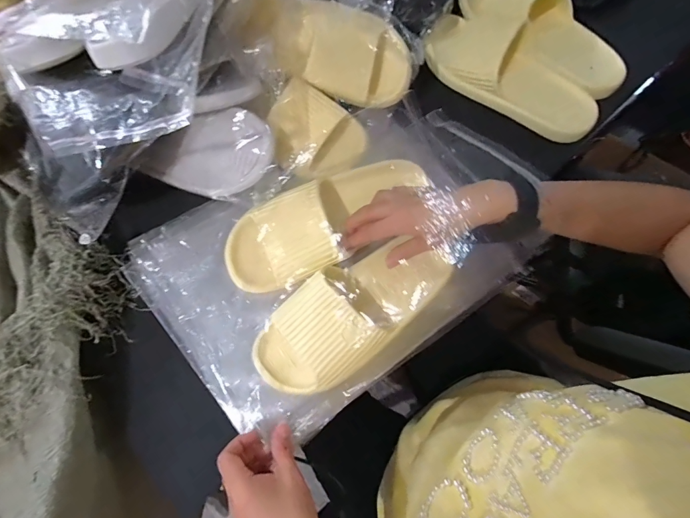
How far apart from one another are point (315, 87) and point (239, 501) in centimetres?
45.0

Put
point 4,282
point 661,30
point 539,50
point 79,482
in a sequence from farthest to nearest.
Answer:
point 661,30, point 539,50, point 4,282, point 79,482

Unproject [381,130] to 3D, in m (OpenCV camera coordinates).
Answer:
(0.048, -0.168, 0.489)

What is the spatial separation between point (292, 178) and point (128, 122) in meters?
0.195

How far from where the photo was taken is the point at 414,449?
46.2 cm

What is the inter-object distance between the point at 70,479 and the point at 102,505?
2.15 inches

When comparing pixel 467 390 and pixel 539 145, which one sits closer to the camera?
pixel 467 390

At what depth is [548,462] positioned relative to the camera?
0.790 feet

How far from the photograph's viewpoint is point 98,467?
390 mm

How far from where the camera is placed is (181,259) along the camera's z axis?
44.3 cm

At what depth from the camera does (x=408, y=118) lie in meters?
0.494

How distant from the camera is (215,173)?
44.0cm

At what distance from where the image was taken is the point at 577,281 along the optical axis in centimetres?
77.7

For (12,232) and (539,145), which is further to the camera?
(539,145)

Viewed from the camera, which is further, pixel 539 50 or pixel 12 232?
pixel 539 50

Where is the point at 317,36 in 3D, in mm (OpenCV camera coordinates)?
(-33, -263, 441)

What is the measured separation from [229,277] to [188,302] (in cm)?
5.4

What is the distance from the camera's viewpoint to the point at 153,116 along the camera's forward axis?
32.0 centimetres

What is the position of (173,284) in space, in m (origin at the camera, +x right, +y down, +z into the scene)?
(-0.199, 0.030, 0.433)

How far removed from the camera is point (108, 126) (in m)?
0.330

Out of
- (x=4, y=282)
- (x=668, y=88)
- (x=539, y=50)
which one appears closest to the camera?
(x=4, y=282)

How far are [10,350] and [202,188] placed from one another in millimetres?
249

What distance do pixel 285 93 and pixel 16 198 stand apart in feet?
1.141
